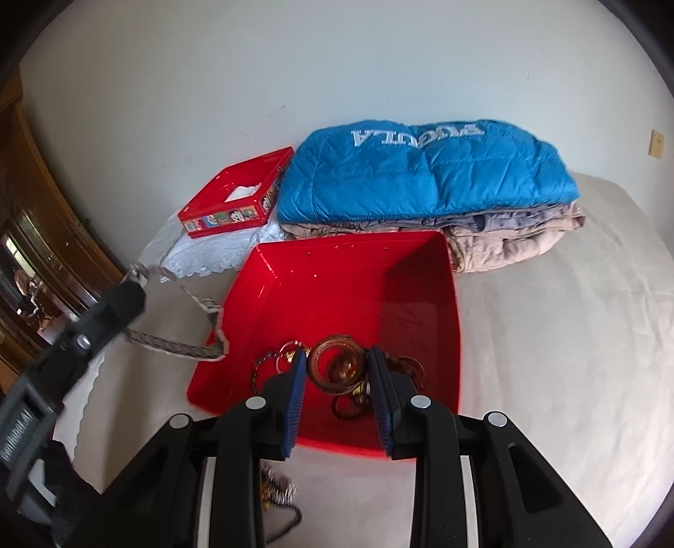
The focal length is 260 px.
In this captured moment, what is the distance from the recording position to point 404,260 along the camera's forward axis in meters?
0.318

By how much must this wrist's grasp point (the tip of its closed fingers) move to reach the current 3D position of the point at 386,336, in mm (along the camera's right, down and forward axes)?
(54, 19, 155)

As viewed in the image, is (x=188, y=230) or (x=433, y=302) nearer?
(x=433, y=302)

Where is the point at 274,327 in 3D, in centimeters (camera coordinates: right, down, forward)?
(-8.3, 5.3, 33.1)

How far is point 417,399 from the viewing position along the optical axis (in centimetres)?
7.9

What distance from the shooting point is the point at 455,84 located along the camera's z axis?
0.374 meters

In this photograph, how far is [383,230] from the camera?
361 mm

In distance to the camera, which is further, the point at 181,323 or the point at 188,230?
the point at 188,230

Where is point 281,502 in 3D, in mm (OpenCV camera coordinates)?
(-54, 208, 182)

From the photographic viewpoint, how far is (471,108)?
0.405 m

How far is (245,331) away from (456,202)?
320mm

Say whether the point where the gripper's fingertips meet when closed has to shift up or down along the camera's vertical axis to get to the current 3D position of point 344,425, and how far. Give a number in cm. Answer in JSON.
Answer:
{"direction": "down", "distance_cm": 9.9}

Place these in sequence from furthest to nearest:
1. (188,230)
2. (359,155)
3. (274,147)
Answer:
1. (274,147)
2. (188,230)
3. (359,155)

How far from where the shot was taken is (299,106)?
1.599 feet

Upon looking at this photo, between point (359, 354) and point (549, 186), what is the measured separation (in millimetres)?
343

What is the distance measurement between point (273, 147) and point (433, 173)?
0.450 meters

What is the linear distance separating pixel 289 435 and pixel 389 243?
0.267 meters

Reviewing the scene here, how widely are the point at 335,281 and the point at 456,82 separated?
489 mm

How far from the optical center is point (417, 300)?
0.301 metres

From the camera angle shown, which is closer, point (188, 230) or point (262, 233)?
point (262, 233)

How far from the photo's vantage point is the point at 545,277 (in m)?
0.265

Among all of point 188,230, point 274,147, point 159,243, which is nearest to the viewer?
point 188,230

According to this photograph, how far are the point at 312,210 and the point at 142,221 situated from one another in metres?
0.977

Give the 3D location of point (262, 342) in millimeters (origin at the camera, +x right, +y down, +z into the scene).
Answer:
(-96, 72, 319)

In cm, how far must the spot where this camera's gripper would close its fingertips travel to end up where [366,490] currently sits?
15.8

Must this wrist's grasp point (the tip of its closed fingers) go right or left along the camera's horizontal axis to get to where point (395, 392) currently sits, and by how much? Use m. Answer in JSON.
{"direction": "right", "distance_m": 0.020}

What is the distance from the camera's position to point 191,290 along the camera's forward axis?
43.6 cm
